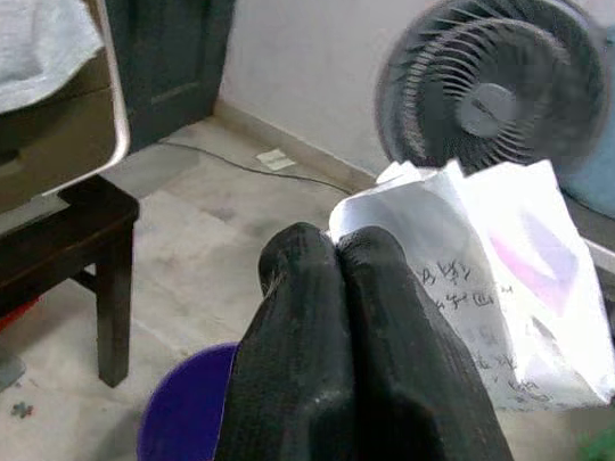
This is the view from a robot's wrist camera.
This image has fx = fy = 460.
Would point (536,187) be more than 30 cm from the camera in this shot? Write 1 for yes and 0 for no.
0
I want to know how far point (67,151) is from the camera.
44.2 cm
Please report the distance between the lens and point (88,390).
82.8 cm
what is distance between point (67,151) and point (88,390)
55.5 cm
